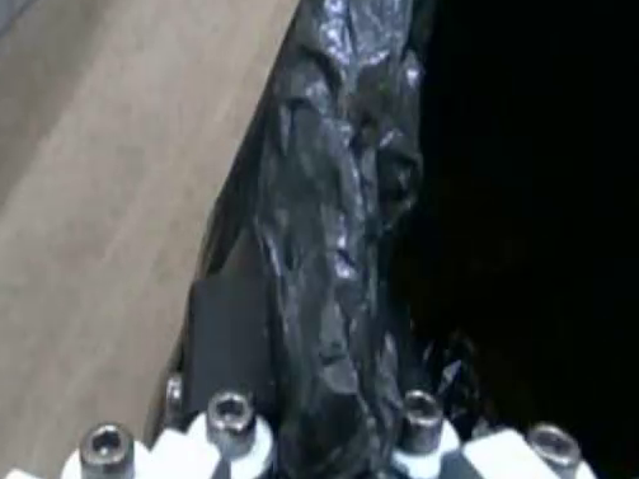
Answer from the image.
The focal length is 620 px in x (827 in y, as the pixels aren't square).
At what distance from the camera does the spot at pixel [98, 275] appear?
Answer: In camera coordinates, the spot at pixel [98, 275] has a depth of 20 inches.
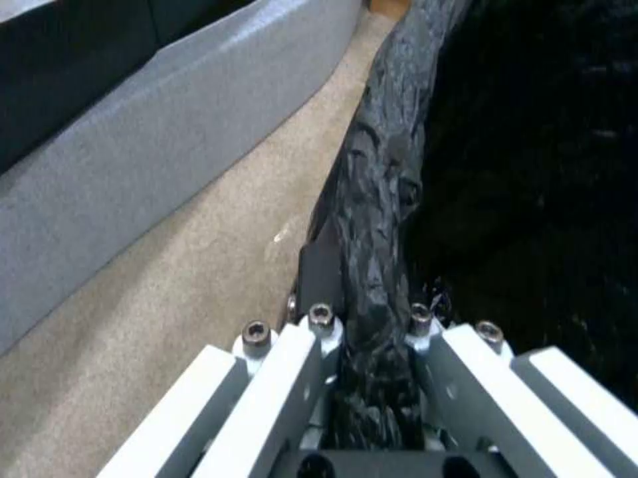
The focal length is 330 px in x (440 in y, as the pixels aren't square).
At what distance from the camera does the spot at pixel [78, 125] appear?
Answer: In camera coordinates, the spot at pixel [78, 125] has a depth of 14 inches.
